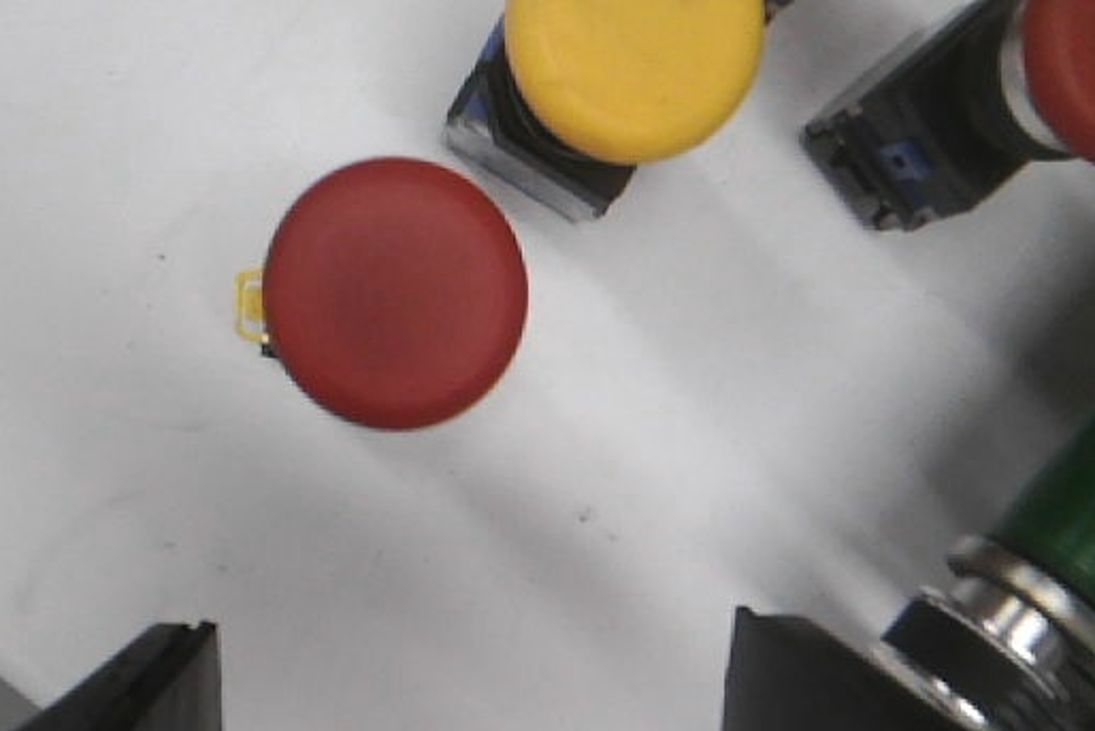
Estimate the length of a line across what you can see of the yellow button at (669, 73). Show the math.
Real size ≈ 3.5 cm
Opposite edges: (514, 73), (755, 73)
Size in pixels = 755 − 514 = 241 px
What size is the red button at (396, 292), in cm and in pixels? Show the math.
Real size ≈ 3.8 cm
Opposite edges: (396, 158), (396, 427)
Size in pixels = 427 − 158 = 269 px
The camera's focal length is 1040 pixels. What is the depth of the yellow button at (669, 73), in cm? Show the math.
Depth = focal length × real size / size in pixels = 1040 × 3.5 / 241 = 15.1 cm
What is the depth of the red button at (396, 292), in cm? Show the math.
Depth = focal length × real size / size in pixels = 1040 × 3.8 / 269 = 14.7 cm
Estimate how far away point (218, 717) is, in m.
0.114
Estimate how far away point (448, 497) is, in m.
0.228
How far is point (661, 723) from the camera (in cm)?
23.8
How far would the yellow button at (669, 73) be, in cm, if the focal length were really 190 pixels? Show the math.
Depth = focal length × real size / size in pixels = 190 × 3.5 / 241 = 2.8 cm
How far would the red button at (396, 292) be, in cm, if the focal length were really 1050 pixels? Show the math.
Depth = focal length × real size / size in pixels = 1050 × 3.8 / 269 = 14.8 cm
